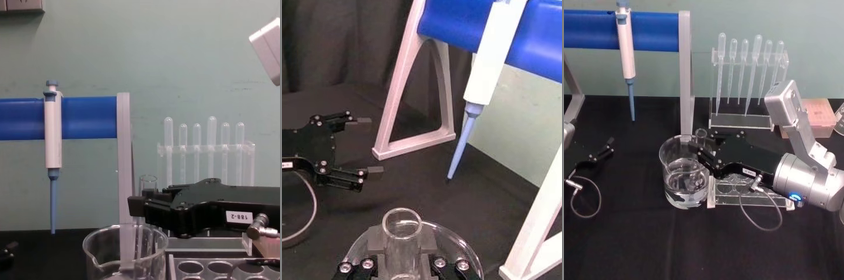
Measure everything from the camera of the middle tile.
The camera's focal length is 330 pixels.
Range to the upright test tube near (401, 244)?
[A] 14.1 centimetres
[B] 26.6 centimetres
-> A
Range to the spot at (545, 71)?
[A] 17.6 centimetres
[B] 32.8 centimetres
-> B
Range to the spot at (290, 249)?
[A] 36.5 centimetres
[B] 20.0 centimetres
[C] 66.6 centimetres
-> A
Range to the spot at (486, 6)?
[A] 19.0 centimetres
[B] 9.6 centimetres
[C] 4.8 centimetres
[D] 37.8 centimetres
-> D
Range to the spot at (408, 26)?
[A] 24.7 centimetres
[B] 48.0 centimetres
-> B
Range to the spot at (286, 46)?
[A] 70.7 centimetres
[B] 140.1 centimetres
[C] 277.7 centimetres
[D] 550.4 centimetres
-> A
